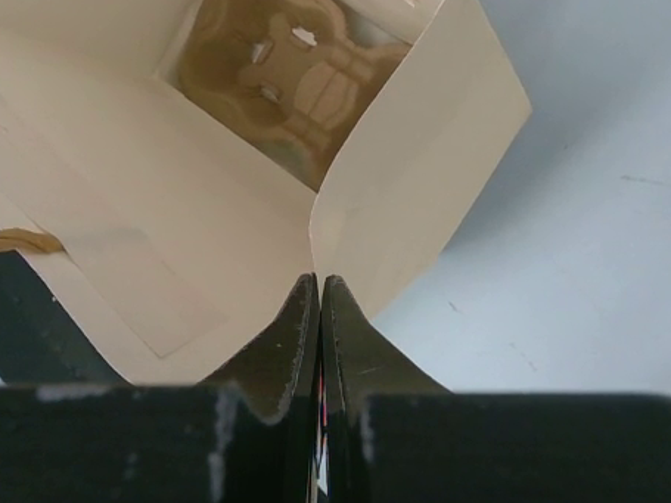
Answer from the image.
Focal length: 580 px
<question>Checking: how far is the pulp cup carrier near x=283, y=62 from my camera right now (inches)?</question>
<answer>Depth: 14.5 in.</answer>
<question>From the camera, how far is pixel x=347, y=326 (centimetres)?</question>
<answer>Its depth is about 10.6 cm.</answer>
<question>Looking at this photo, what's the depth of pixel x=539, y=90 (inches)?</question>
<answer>I'd say 14.3 in.</answer>
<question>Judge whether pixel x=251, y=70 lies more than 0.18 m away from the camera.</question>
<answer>Yes.</answer>
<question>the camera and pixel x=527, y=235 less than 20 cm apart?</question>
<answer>No.</answer>
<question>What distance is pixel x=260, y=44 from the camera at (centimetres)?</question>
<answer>The camera is 37.0 cm from pixel x=260, y=44.</answer>
